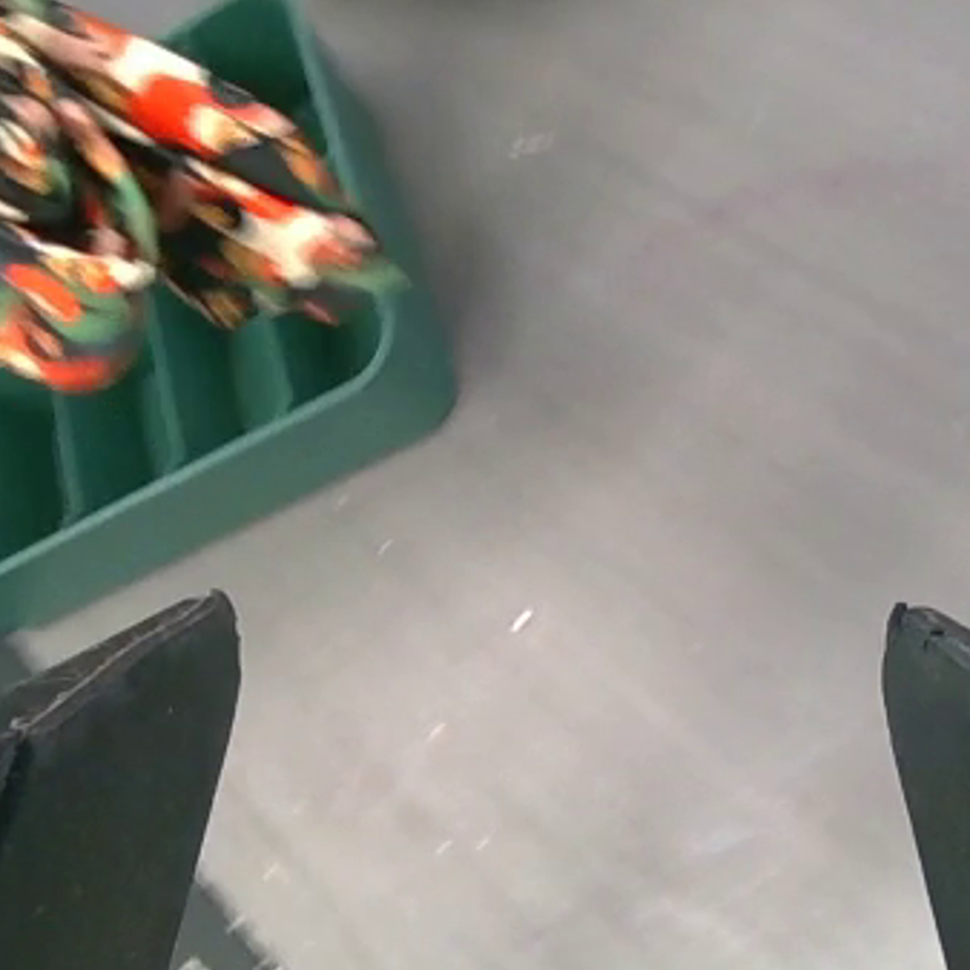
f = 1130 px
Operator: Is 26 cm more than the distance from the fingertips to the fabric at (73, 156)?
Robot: Yes.
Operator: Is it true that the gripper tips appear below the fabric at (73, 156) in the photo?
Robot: Yes.
